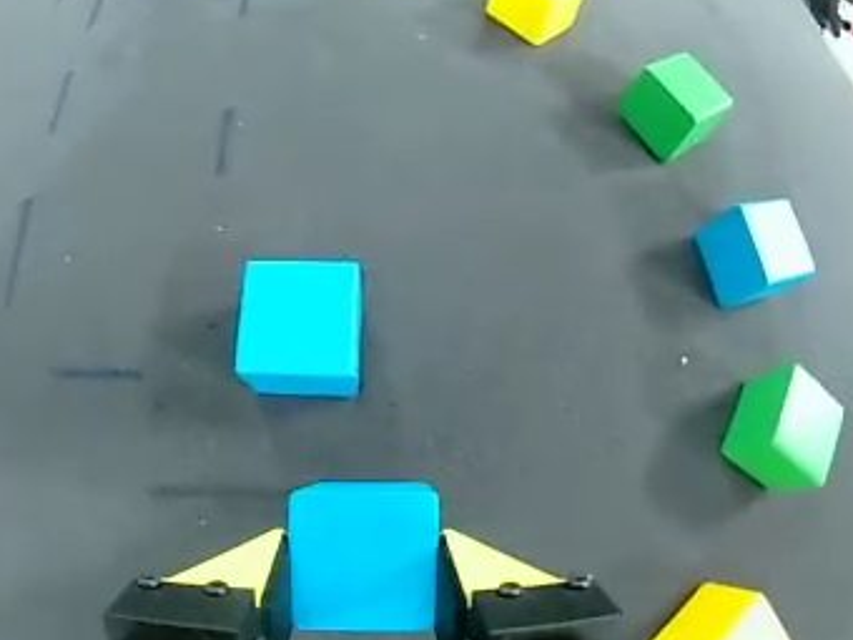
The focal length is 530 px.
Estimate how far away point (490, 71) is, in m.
0.19
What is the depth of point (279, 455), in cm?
15.1
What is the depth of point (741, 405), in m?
0.15
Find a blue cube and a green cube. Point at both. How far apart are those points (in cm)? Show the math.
Blue cube: at (302, 302), depth: about 13.2 cm
Green cube: at (676, 101), depth: about 15.4 cm
Difference across the image: about 15.1 cm
Depth difference = 15.4 - 13.2 = 2.2 cm
Straight-line distance = sqrt(difference across the image^2 + depth difference^2) = sqrt(15.1^2 + 2.2^2) = 15.3 cm
